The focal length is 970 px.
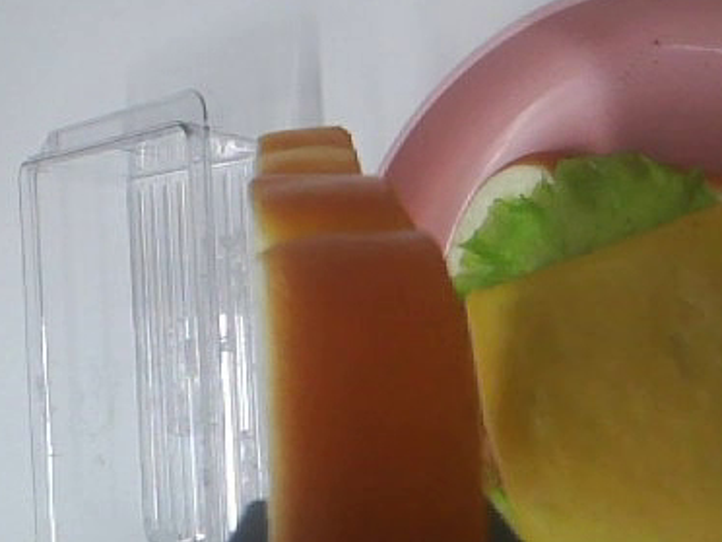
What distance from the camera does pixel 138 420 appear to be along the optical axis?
1.461ft

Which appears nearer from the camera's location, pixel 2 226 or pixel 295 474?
pixel 295 474

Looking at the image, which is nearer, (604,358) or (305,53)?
(604,358)

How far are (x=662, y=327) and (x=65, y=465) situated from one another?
319mm

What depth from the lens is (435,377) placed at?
3.27 inches

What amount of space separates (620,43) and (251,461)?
217 millimetres

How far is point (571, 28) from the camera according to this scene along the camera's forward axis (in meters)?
0.256

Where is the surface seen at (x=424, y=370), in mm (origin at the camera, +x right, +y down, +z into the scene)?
(5, 8, 83)

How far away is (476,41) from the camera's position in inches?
12.11

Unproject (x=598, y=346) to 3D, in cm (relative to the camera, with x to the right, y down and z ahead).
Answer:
(5.7, 1.8, 23.3)

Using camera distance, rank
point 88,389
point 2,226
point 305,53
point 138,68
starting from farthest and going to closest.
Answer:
point 2,226, point 88,389, point 138,68, point 305,53

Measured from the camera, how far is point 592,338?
23.4cm

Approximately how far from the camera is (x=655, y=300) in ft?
0.741

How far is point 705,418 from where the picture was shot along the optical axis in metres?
0.212

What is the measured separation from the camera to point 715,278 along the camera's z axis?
213mm

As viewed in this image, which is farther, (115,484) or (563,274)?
(115,484)

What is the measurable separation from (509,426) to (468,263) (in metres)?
0.051

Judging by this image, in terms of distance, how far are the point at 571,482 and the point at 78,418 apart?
0.986ft

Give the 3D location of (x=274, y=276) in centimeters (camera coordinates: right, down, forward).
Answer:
(-0.8, 0.1, 8.6)

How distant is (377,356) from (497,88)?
20.5cm

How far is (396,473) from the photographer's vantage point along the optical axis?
81 millimetres

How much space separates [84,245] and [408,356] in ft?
1.365

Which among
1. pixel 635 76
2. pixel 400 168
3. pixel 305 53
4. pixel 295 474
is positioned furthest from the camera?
pixel 305 53
